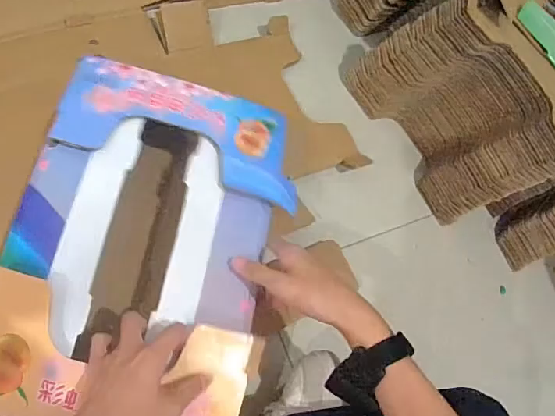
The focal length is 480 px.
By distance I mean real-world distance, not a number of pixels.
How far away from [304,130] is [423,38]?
23.4 centimetres

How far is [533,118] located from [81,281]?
0.62 m

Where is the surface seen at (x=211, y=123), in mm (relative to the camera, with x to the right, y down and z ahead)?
(-71, -93, 515)

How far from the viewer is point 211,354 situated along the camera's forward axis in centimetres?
40.2

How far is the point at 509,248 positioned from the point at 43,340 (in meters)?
0.76

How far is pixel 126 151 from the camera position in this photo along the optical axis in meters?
0.47

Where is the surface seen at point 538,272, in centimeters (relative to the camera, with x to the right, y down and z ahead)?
(52.1, 11.6, 83.8)

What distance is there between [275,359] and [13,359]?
315mm

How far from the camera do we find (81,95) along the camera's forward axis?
473 mm

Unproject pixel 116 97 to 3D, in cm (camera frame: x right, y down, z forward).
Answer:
(-17.1, -12.3, 48.9)

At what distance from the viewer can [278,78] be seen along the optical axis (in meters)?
0.73

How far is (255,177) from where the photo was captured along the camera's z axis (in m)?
0.50

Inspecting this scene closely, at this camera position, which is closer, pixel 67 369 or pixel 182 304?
pixel 67 369

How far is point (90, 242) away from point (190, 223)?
0.10 m

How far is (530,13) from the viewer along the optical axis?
0.72 m

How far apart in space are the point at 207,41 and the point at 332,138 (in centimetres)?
24.1

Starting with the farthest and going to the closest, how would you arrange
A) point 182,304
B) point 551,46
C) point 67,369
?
1. point 551,46
2. point 182,304
3. point 67,369

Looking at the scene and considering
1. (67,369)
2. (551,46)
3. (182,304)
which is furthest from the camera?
(551,46)

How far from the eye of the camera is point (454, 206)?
73.7 centimetres

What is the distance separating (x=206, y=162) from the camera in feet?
1.62

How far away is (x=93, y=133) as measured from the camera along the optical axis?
462mm
